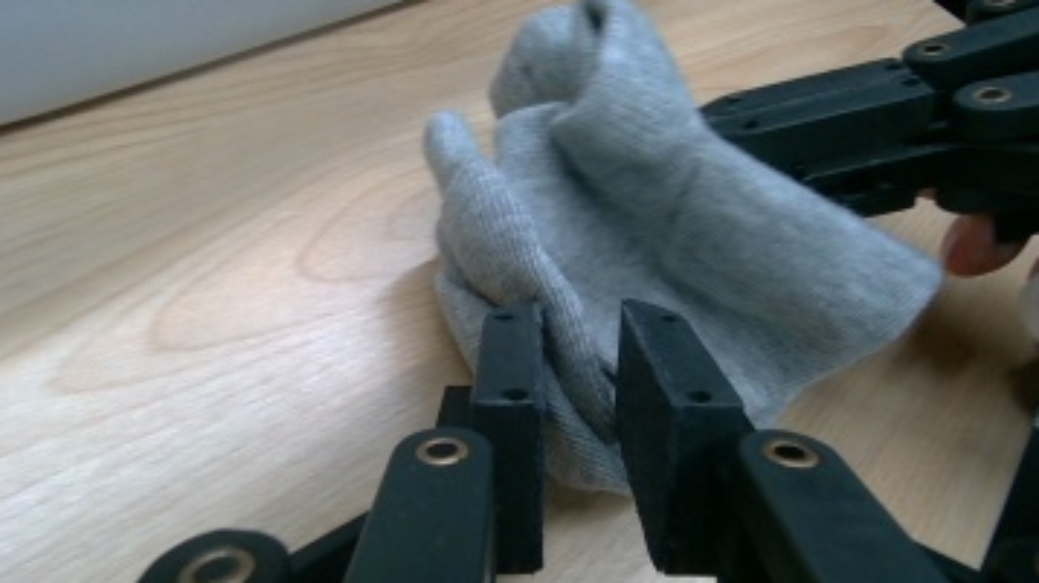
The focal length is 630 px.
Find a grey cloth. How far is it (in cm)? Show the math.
Location: (616, 210)
Opposite edges: (497, 123), (783, 408)
Size in the image = sqrt((783 - 497)**2 + (408 - 123)**2) = 404 px
Actual size ~ 6.6 cm
Distance = focal length * actual size / size in the image = 630 * 6.6 / 404 = 10.3 cm
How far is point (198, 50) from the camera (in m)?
0.140
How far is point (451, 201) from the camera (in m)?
0.096
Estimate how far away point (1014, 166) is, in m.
0.097
